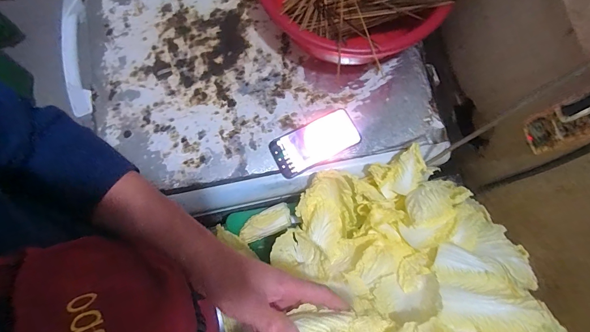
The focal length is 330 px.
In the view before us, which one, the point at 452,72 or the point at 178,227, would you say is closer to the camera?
the point at 178,227

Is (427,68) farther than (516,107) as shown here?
Yes

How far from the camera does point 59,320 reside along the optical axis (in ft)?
0.698

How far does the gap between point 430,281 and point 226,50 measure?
0.564m

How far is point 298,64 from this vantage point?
0.665 m

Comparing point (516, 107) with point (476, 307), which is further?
point (476, 307)

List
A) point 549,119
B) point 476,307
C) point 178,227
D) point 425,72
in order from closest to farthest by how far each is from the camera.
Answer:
1. point 178,227
2. point 549,119
3. point 476,307
4. point 425,72

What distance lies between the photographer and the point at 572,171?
0.433 m

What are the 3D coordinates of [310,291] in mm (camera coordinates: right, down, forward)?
(16, 130, 339)

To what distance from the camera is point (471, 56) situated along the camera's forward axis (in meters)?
0.601

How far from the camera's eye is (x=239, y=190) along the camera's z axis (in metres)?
0.607

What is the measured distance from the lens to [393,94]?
0.650m

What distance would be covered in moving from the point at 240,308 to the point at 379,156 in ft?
1.354

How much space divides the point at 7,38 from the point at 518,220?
72.89 inches

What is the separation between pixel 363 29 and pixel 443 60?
185 millimetres

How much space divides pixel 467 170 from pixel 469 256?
0.796ft

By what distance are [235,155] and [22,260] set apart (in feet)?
1.435

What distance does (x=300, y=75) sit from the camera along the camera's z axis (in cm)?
65.9

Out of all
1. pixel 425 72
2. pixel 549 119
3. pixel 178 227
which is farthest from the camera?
pixel 425 72

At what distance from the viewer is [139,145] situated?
2.047 feet

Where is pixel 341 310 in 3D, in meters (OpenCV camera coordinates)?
(0.049, 0.153, 0.344)

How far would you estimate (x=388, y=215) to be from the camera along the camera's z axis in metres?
0.578

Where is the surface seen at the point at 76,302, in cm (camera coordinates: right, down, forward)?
(-14.8, 9.3, 22.3)
